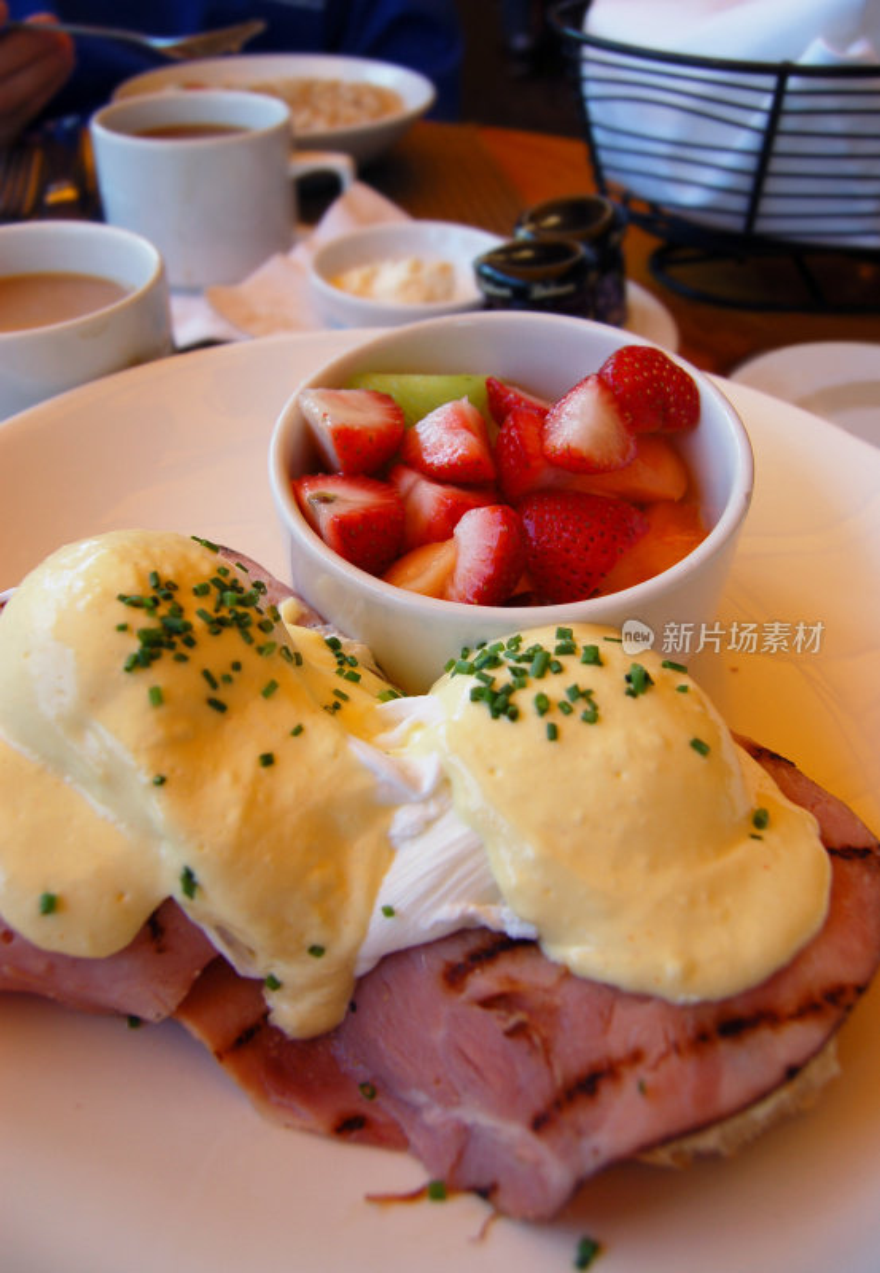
**Question:** Tell me the width of the white coffee mug at [204, 179] in the real world. Reply in plain English.
**Answer:** 9.8 centimeters

**Question:** Tell me the actual length of the bowl of oatmeal at [311, 94]. Reply in plain English.
**Answer:** I'd say 14.3 centimeters.

**Question:** which of the white napkin at [277, 280] and the bowl of oatmeal at [311, 94] does the camera see from farther away
Reply in plain English.
**Answer:** The bowl of oatmeal is more distant.

**Question:** how far is the white napkin at [277, 280] from the white coffee mug at [204, 179] in real life
Reply in plain English.
**Answer:** Close to 4.5 centimeters.

